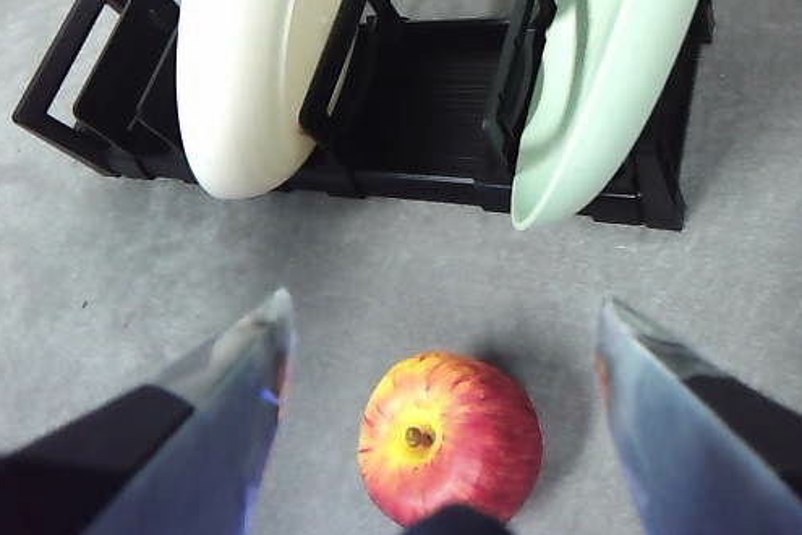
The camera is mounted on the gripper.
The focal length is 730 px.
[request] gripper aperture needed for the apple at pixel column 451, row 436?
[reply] 7.2 centimetres
